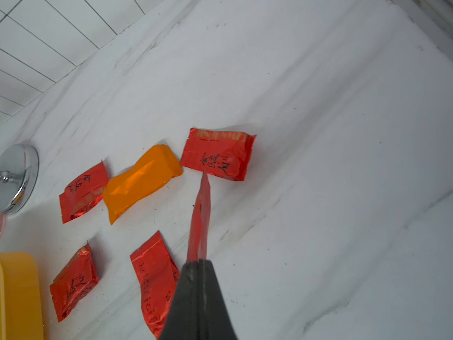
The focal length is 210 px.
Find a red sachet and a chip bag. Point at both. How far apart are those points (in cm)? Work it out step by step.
Red sachet: at (216, 151), depth ~ 27.4 cm
Chip bag: at (156, 167), depth ~ 29.5 cm
Difference in the image plane ~ 8.5 cm
Depth difference = 29.5 - 27.4 = 2.1 cm
Distance = sqrt(difference in the image plane**2 + depth difference**2) = sqrt(8.5**2 + 2.1**2) = 8.8 cm
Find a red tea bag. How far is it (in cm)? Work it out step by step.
Pixel: (82, 196)
Edge pixels: (61, 209), (108, 176)
Size in the image = sqrt((108 - 61)**2 + (209 - 176)**2) = 57 px
True size ~ 10.2 cm
Distance from the camera = focal length * true size / size in the image = 210 * 10.2 / 57 = 37.6 cm
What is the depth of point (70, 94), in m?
0.480
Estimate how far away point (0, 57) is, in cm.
45.0
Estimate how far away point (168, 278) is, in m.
0.253
